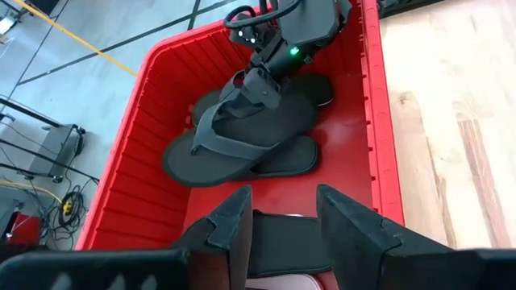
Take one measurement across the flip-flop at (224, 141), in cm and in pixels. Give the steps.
True span ≈ 27.3 cm
Endpoints: (170, 175), (301, 95)
Span in the image = √((301 − 170)² + (175 − 95)²) = 153 px
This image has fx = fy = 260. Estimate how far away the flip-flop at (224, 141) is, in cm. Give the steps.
Distance = focal length × true span ÷ span in the image = 260 × 27.3 ÷ 153 = 46.4 cm
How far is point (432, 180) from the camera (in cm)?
40.3
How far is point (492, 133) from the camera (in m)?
0.396
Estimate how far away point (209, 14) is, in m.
2.601
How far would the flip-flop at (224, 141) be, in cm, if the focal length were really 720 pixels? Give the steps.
Distance = focal length × true span ÷ span in the image = 720 × 27.3 ÷ 153 = 128.5 cm
